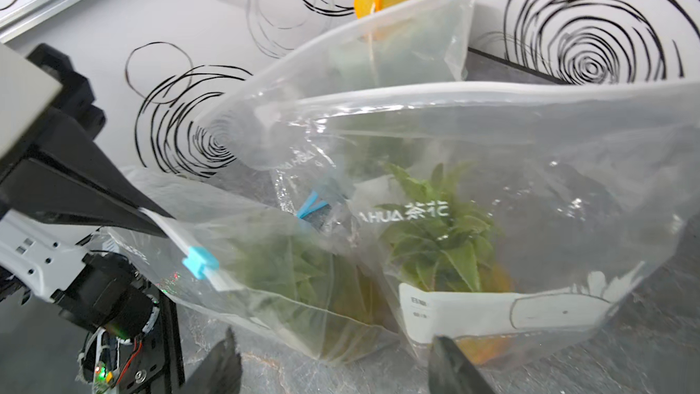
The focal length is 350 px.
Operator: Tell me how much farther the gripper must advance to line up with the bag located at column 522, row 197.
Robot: Still 112 mm.
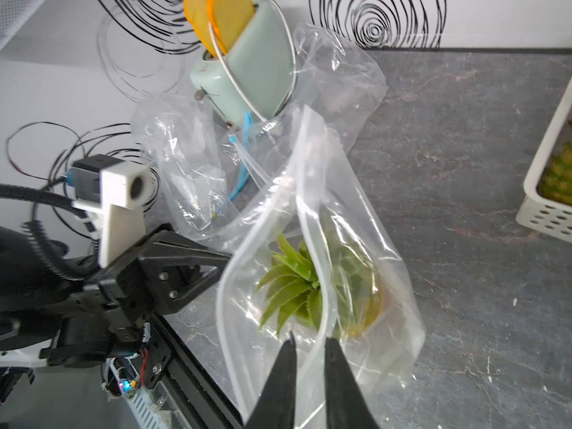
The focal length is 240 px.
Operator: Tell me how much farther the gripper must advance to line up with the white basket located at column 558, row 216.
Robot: Still 172 mm.
